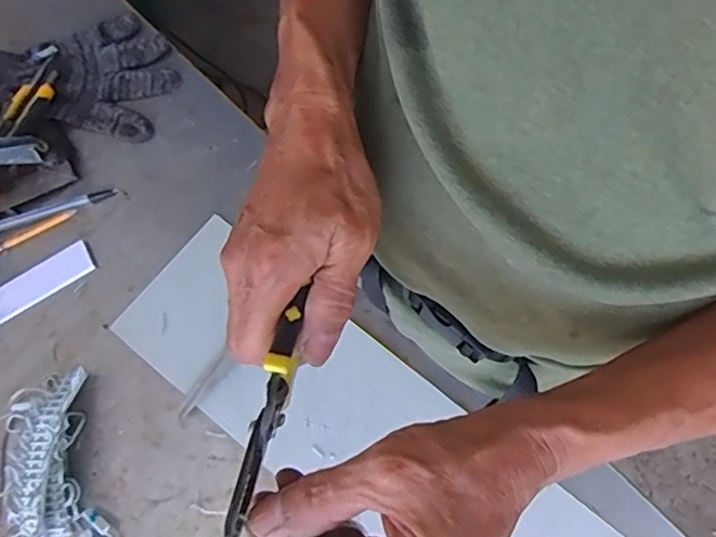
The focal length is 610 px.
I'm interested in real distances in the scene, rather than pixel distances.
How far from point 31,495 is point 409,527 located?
37.8cm

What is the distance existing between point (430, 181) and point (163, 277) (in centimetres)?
33.5

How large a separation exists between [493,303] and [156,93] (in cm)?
44.6

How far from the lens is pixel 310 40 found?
12.51 inches

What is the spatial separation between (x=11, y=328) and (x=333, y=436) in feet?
0.992

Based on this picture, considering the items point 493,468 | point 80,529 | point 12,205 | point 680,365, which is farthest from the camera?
point 12,205

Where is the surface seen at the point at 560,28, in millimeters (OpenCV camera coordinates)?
(78, -92, 229)

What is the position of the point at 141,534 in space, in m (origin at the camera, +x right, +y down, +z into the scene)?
(-0.174, 0.215, 0.507)

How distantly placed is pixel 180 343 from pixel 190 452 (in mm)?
92

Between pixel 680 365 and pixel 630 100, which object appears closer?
pixel 630 100

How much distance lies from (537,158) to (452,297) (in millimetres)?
93

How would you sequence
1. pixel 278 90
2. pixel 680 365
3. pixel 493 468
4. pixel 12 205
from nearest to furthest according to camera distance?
pixel 493 468 → pixel 680 365 → pixel 278 90 → pixel 12 205

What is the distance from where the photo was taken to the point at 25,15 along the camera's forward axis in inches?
25.86

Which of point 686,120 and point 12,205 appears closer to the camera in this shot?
point 686,120

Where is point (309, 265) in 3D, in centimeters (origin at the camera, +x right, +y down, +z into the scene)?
(-2.2, -0.1, 28.7)

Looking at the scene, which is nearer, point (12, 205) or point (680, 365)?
point (680, 365)

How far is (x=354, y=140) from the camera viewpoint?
30.3cm

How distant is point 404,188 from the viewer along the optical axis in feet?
1.078

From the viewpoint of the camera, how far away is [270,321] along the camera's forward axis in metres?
0.288

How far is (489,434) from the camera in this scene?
0.842ft

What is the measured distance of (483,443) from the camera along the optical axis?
25.2 cm

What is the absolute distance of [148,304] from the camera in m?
0.557

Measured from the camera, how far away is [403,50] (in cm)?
30.4
